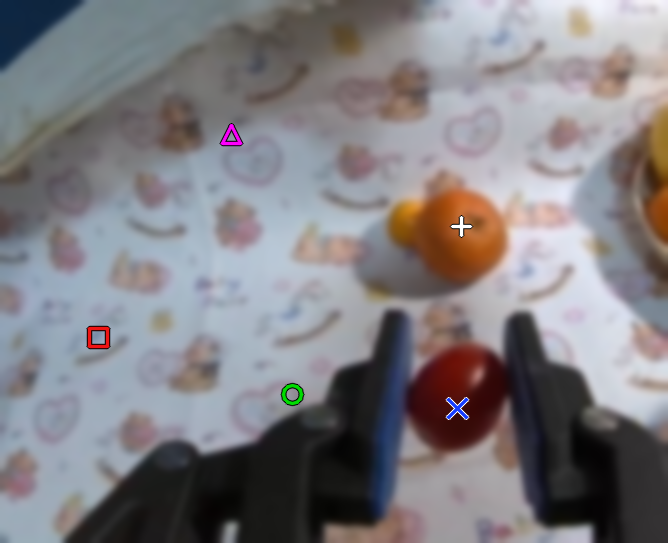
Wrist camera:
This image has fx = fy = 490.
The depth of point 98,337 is 28.3 centimeters.
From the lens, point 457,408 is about 10.4 centimeters away.
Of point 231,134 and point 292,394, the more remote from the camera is point 231,134.
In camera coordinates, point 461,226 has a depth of 24.0 centimeters.
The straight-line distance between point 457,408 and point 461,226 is 15.1 centimeters.
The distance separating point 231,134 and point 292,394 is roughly 14.6 centimeters.
